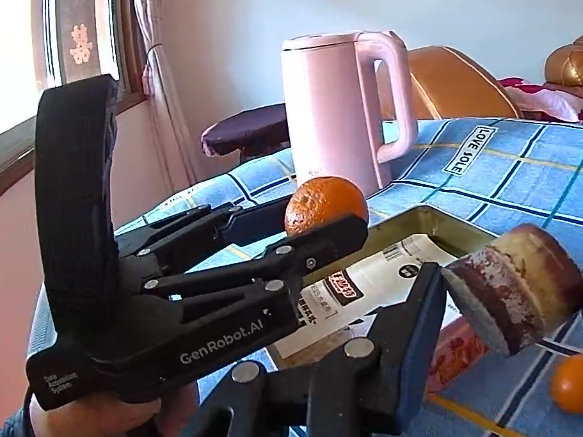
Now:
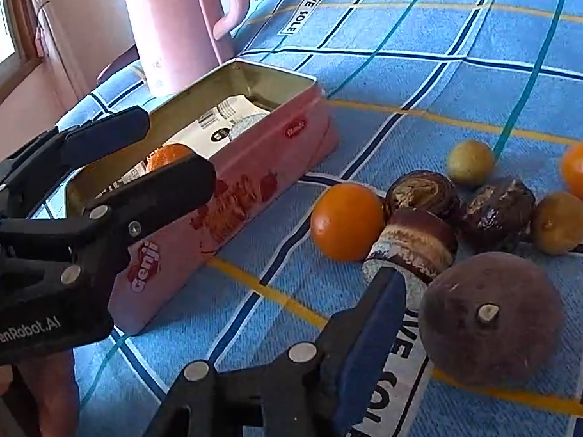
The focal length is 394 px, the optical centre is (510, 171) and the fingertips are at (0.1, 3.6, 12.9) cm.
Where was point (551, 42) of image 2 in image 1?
out of view
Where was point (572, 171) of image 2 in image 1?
out of view
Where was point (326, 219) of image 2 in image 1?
[568, 382]
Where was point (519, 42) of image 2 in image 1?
out of view
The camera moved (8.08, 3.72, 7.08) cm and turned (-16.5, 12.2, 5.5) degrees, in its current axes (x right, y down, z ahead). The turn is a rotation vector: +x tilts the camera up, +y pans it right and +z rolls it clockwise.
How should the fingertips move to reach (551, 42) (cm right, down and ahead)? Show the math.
Same point in image 1: out of view, so can't triangulate
Depth by eye ≈ 32.8 cm
Right of the camera ≈ 3.6 cm
Down from the camera ≈ -11.2 cm
From the fingertips = (right, down, depth) − fingertips = (3.6, -11.2, 32.8) − (0.1, 3.6, 12.9) = (3.5, -14.8, 19.9) cm
Between the fingers? no
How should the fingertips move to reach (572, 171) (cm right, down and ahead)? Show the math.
Same point in image 1: out of view, so can't triangulate
Depth by eye ≈ 20.2 cm
Right of the camera = (x − centre x) × depth ÷ focal length = (572 − 510) × 20.2 ÷ 394 = 3.2 cm
Down from the camera = (y − centre y) × depth ÷ focal length = (171 − 171) × 20.2 ÷ 394 = 0.0 cm
From the fingertips = (right, down, depth) − fingertips = (3.2, 0.0, 20.2) − (0.1, 3.6, 12.9) = (3.1, -3.6, 7.3) cm
Between the fingers? no
